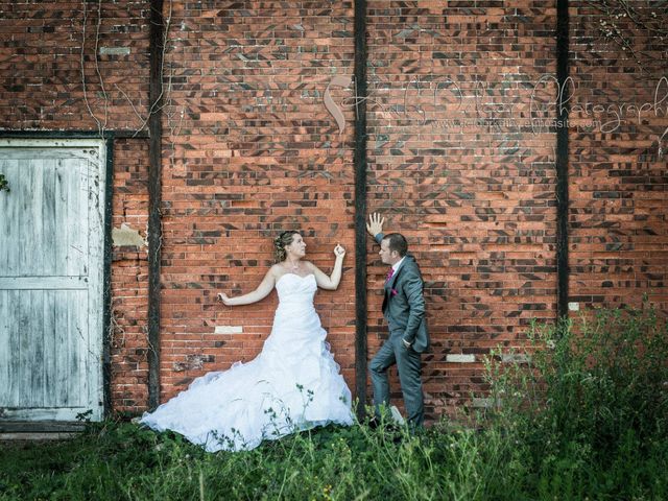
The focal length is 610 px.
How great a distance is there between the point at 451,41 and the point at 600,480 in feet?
14.2

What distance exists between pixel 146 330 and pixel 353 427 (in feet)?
7.82

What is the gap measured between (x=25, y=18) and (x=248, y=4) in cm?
232

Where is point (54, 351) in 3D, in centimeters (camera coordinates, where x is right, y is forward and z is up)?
(-292, 635, -105)

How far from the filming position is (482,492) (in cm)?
372

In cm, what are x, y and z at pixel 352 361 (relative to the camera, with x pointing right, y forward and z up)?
(19, 620, -114)

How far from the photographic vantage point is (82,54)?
6246 millimetres

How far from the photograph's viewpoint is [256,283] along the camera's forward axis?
6.22 m

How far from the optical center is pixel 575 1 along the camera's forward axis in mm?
6242

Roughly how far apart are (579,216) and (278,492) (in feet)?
13.6

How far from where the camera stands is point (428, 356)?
620cm

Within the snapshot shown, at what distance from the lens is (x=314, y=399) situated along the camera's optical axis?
18.2 ft

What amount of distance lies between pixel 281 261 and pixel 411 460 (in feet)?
9.20

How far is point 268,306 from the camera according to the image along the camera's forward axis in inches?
245

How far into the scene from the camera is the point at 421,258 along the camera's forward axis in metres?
6.20

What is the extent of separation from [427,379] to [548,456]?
2160mm

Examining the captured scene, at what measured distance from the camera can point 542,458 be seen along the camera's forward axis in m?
4.23

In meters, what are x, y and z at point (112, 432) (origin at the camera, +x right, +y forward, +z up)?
(-2.10, 5.73, -1.72)
